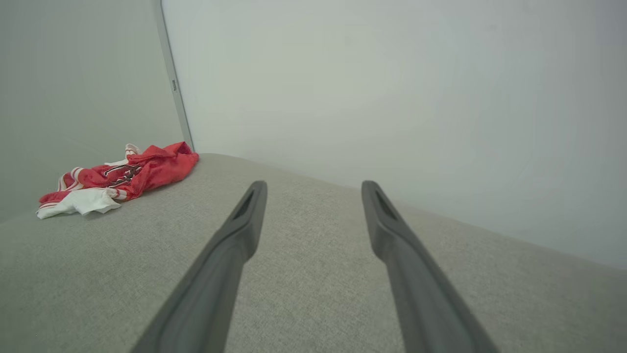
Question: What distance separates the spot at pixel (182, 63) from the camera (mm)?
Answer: 862mm

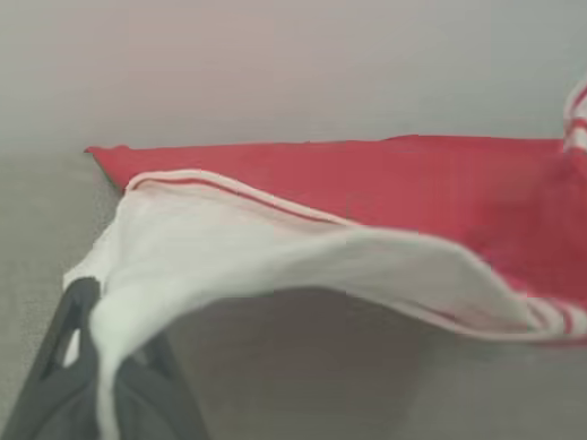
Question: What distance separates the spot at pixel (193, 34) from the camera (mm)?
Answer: 516mm

